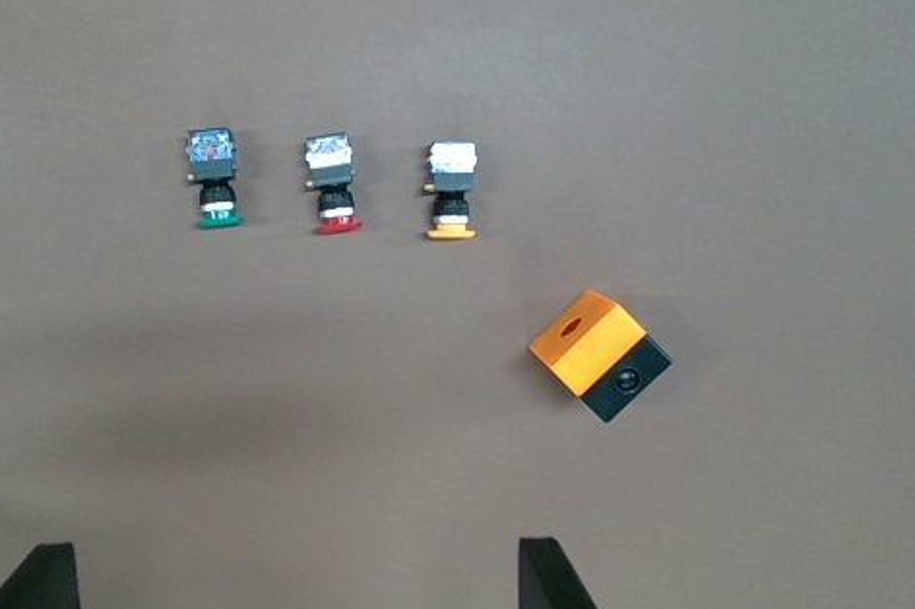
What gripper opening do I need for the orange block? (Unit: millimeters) 70 millimeters.
